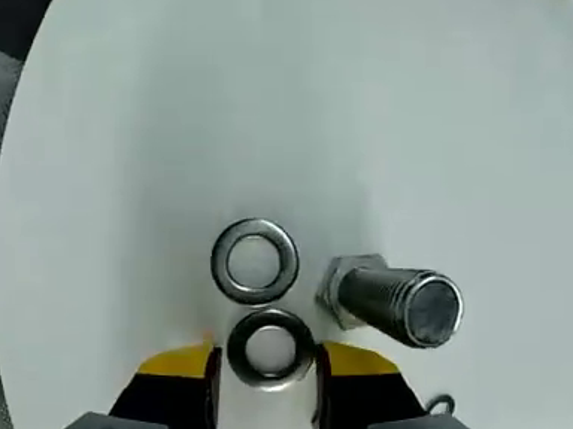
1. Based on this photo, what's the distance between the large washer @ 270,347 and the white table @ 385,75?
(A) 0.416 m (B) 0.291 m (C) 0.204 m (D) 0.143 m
(D) 0.143 m
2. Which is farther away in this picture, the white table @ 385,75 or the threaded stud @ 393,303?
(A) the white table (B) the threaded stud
(A) the white table
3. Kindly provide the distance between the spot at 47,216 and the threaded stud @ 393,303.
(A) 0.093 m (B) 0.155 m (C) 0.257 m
(B) 0.155 m
